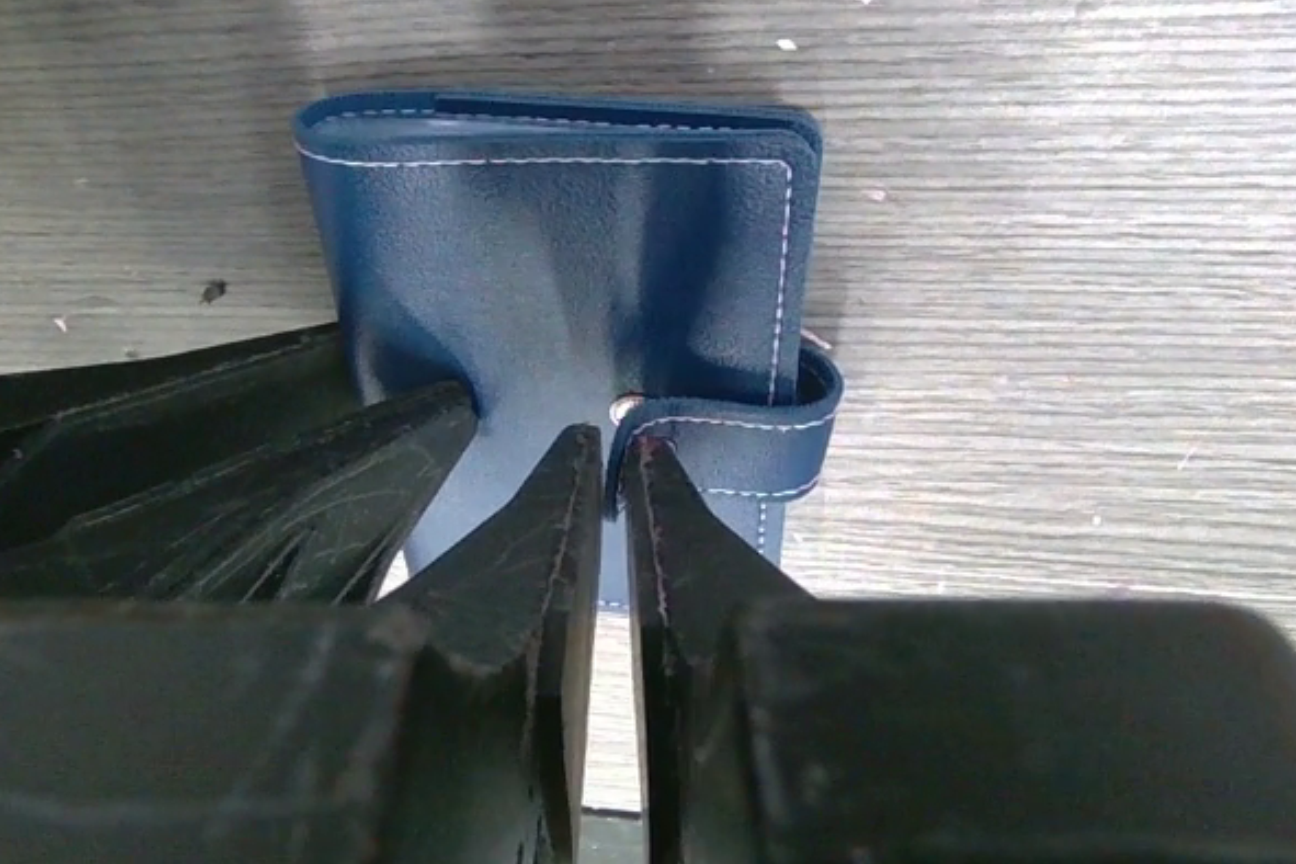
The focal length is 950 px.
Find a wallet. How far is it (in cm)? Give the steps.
Pixel: (569, 235)
Endpoints: (344, 333), (798, 319)
Apparent size = sqrt((798 - 344)^2 + (333 - 319)^2) = 454 px
Real size ≈ 7.5 cm
Depth = focal length * real size / apparent size = 950 * 7.5 / 454 = 15.7 cm
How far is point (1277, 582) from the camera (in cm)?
18.4
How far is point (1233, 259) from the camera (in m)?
0.14
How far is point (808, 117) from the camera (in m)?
0.14
